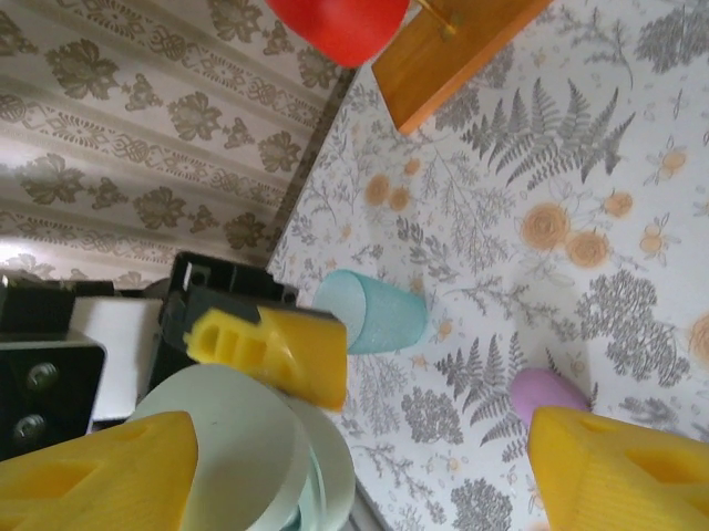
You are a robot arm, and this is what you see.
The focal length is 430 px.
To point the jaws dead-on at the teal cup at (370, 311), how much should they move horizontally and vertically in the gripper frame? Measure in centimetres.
right 1.1 cm, down 11.8 cm
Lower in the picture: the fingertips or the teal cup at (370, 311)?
the fingertips
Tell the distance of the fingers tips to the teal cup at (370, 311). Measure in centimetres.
27.1 cm
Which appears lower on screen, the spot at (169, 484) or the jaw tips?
the spot at (169, 484)
